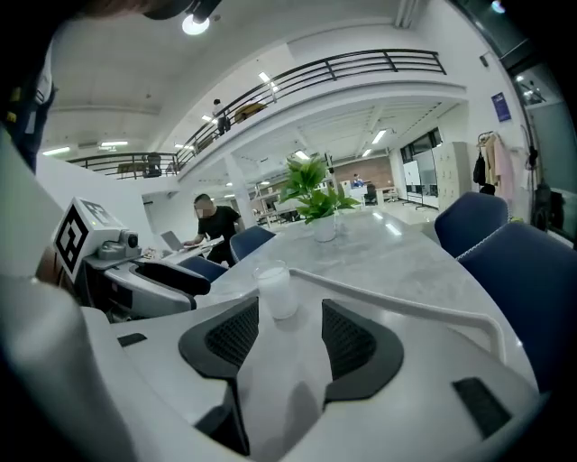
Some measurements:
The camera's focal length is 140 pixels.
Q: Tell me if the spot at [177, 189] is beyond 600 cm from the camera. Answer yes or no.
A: no
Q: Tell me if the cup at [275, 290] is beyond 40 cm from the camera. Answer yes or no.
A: no
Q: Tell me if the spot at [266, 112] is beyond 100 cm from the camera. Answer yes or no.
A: yes
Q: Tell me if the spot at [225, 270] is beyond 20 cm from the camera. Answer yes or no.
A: yes
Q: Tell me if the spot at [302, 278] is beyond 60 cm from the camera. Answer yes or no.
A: no
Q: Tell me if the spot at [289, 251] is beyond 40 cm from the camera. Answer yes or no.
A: yes
